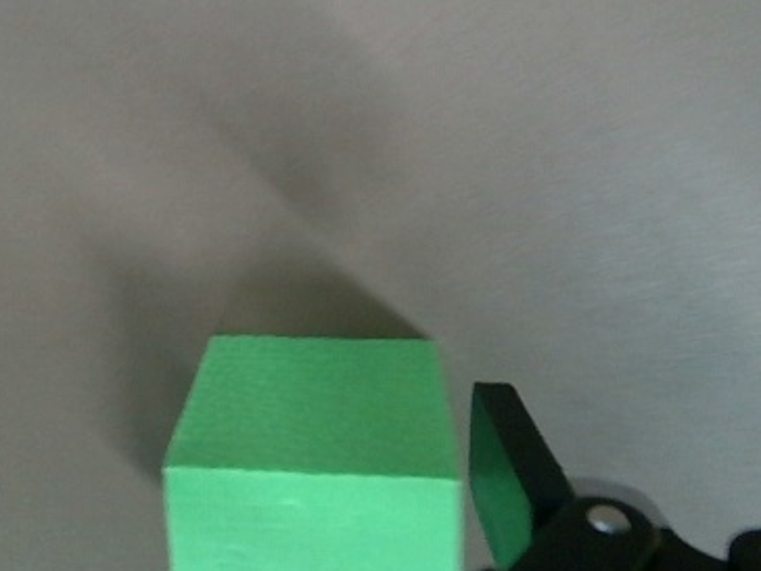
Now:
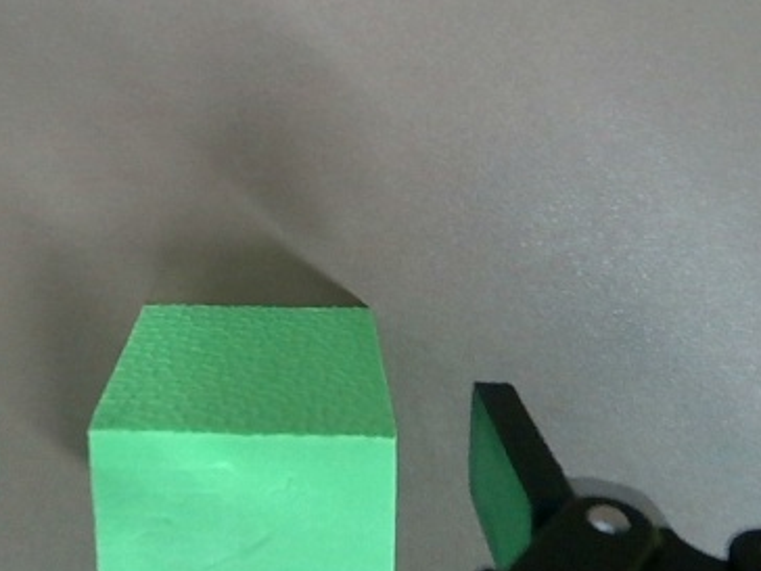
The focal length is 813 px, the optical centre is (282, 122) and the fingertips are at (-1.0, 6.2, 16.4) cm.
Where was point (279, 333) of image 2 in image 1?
[345, 367]
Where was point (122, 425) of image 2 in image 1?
[195, 462]
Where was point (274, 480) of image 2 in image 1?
[340, 517]
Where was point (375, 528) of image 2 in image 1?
[436, 565]
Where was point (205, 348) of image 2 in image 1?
[273, 382]
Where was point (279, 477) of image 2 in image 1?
[344, 515]
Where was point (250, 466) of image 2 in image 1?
[317, 504]
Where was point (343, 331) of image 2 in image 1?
[408, 366]
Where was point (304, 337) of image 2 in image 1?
[369, 372]
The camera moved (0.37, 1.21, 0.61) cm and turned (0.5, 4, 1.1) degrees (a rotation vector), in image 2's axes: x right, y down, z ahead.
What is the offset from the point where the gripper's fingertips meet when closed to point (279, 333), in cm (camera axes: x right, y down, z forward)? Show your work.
Match in image 1: (345, 367)
Lens distortion: small
Corrected for the turn = (345, 367) rotated by (-0.5, -4, -1.1) degrees = (293, 373)
Shift in y = 373 - 333 = 40 px
Pixels from centre = 373 - 122 = 251 px
Depth = (focal length * move down - pixels from centre * move ahead) / shift = (813 * 1.21 - 251 * 0.61) / 40 = (983.73 - 153.11) / 40 = 830.62 / 40 = 20.8 cm
Right of the camera = (x - centre x) * depth / focal length = (279 - 282) * 20.8 / 813 = -0.1 cm
Down from the camera = (y - centre y) * depth / focal length = (333 - 122) * 20.8 / 813 = 5.4 cm
Offset = (right, down, depth) - fingertips = (-0.1, 5.4, 20.8) - (-1.0, 6.2, 16.4) = (0.9, -0.8, 4.4) cm
Between the fingers? no
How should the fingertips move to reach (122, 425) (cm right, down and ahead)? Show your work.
Match in image 1: (195, 462)
Lens distortion: small
Corrected for the turn = (195, 462) rotated by (-0.5, -4, -1.1) degrees = (143, 476)
Shift in y = 476 - 425 = 51 px
Pixels from centre = 476 - 122 = 354 px
Depth = (focal length * move down - pixels from centre * move ahead) / shift = (813 * 1.21 - 354 * 0.61) / 51 = (983.73 - 215.94) / 51 = 767.79 / 51 = 15.1 cm
Right of the camera = (x - centre x) * depth / focal length = (122 - 282) * 15.1 / 813 = -3.0 cm
Down from the camera = (y - centre y) * depth / focal length = (425 - 122) * 15.1 / 813 = 5.6 cm
Offset = (right, down, depth) - fingertips = (-3.0, 5.6, 15.1) - (-1.0, 6.2, 16.4) = (-2.0, -0.6, -1.3) cm
Between the fingers? yes
